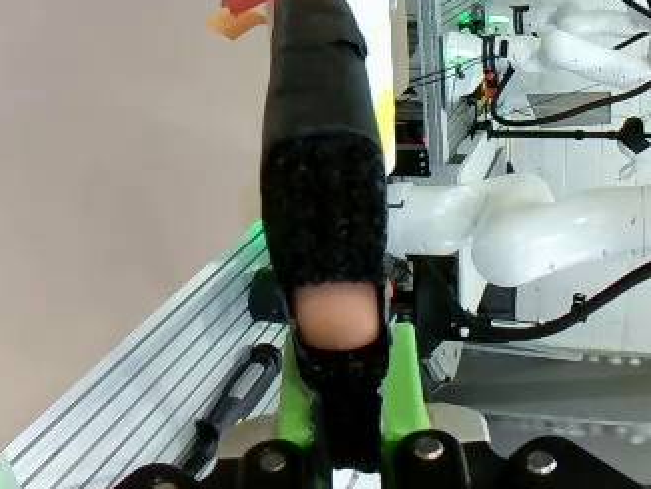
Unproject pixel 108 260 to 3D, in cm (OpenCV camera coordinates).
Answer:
(-15.6, 1.3, 50.5)

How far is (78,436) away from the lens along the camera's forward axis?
2.239 ft

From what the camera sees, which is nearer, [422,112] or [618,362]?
[422,112]

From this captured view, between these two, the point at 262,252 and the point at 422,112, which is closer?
the point at 262,252

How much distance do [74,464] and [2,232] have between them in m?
0.359

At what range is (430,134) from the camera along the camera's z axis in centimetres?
225.1

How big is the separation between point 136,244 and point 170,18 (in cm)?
18.0

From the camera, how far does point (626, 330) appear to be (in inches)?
167.81

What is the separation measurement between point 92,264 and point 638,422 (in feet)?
13.025

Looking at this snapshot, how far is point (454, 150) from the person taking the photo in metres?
2.416

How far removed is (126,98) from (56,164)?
0.088m

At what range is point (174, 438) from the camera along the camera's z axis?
0.848 meters

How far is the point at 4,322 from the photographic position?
16.21 inches

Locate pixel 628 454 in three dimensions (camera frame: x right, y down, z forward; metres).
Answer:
(1.627, 1.162, 3.581)

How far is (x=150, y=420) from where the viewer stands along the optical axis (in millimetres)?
804

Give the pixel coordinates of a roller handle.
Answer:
(324, 156)

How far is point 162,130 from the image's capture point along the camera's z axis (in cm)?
55.1
